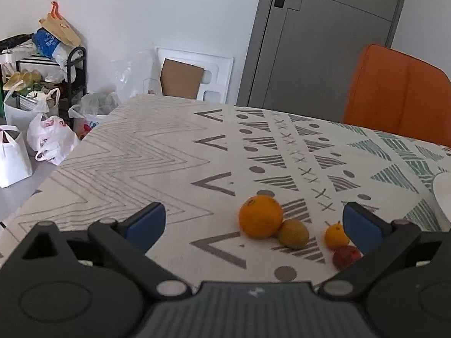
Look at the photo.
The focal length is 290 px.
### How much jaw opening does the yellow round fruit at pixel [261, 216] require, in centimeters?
My estimate is 3.7 cm.

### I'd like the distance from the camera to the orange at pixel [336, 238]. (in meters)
The depth is 0.236 m.

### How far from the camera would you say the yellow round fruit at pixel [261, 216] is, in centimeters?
The depth is 22.6 cm.

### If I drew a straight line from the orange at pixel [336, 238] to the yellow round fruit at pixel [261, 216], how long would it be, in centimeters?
Estimated: 7.2 cm.

